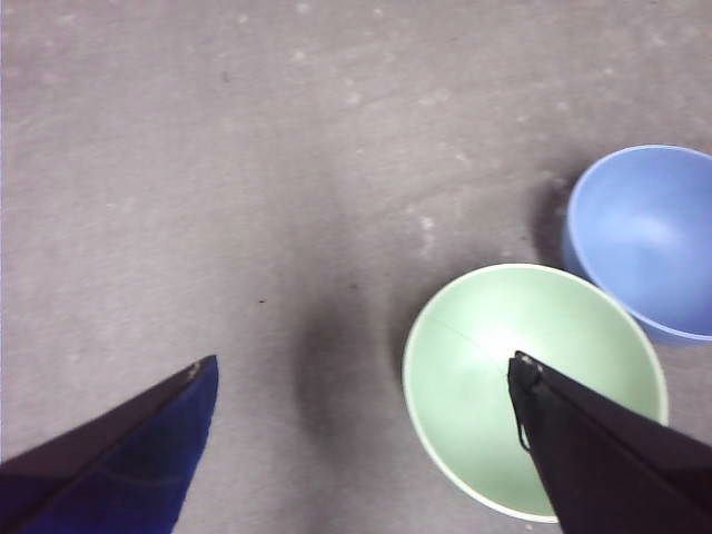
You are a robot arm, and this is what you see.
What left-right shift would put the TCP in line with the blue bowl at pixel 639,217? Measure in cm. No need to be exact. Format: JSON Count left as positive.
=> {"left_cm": -22}
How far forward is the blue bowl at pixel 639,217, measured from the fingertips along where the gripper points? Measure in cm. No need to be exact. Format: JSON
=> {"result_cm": 29}
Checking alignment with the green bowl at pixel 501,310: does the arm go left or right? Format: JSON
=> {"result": "right"}
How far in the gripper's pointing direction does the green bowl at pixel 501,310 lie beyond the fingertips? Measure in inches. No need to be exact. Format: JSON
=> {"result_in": 8}
